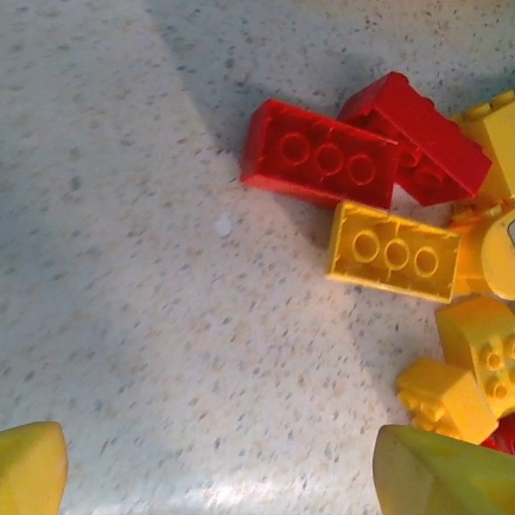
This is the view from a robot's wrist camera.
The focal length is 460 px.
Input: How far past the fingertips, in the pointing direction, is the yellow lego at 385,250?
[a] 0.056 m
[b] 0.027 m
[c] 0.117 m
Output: c
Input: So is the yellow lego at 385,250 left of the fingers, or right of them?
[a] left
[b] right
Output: b
